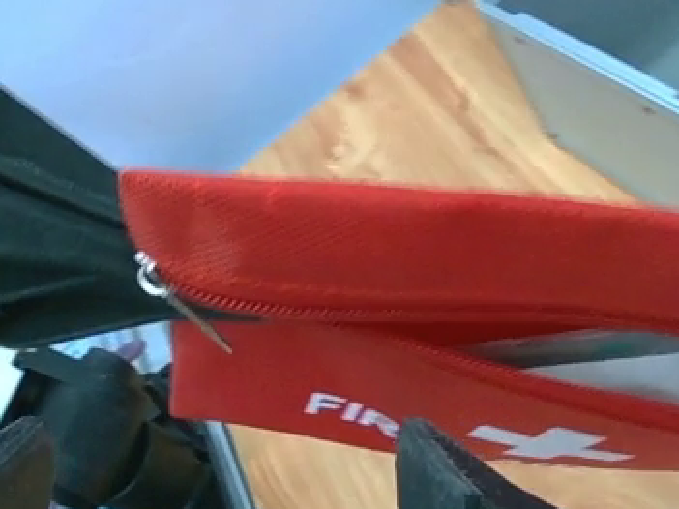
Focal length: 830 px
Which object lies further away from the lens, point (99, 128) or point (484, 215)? point (99, 128)
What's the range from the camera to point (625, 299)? about 149 millimetres
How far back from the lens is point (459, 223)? about 143 millimetres
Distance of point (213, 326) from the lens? about 189 millimetres
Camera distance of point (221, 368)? about 203 millimetres
